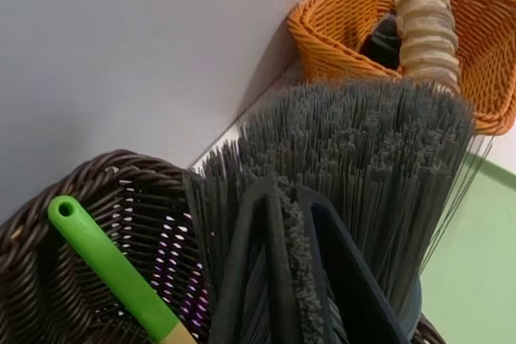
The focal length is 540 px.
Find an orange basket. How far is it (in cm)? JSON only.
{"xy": [334, 17], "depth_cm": 51.7}
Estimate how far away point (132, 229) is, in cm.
28.4
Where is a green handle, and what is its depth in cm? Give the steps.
Pixel: (75, 225)
Endpoints: (54, 200), (168, 332)
Size in the image = √((168 − 54)² + (332 − 200)²) = 174 px
True size ≈ 7.7 cm
Depth = focal length × true size / size in the image = 540 × 7.7 / 174 = 23.9 cm
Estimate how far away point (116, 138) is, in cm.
28.9
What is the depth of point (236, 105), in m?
0.457
